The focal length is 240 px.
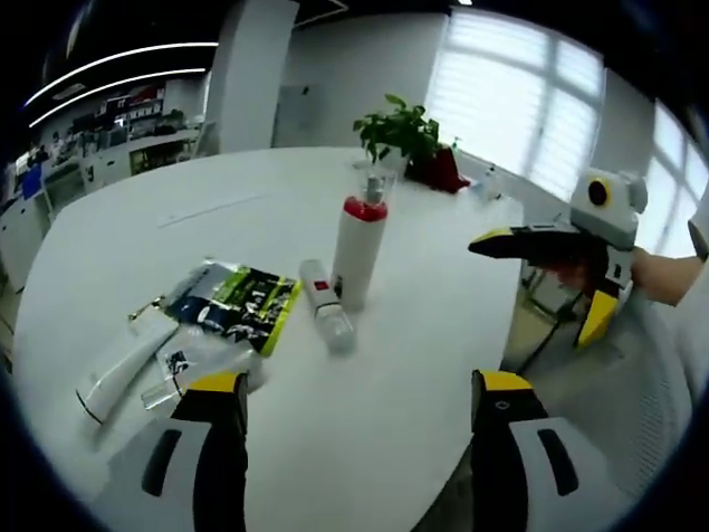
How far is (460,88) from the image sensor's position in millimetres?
1698

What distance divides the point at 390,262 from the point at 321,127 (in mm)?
3090

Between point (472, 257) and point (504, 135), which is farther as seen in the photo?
point (504, 135)

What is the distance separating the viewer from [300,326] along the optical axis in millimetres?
254

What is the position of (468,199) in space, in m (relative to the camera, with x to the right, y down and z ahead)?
(0.497, -0.291, 0.923)

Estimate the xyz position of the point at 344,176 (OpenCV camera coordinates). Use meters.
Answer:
(-0.036, -0.316, 0.792)

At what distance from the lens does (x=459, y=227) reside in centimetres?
60.4

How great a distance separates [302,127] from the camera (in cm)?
297.5

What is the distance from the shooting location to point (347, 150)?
4.344 feet

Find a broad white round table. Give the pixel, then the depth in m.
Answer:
(165, 210), 0.404 m

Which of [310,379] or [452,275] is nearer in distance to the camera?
[310,379]

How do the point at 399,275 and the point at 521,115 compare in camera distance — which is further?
the point at 521,115

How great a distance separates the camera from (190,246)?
0.325 metres

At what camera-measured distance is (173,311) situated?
0.709ft

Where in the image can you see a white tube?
(117, 371)

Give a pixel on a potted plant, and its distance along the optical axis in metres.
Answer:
[399,131], 0.790 metres

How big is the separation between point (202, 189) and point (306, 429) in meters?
0.621

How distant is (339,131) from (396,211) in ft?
8.626

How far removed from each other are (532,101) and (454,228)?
83.52 inches

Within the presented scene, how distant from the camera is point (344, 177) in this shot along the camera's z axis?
78.3cm

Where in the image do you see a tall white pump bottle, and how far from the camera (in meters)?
(358,249), 0.240 meters

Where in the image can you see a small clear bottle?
(325, 306)
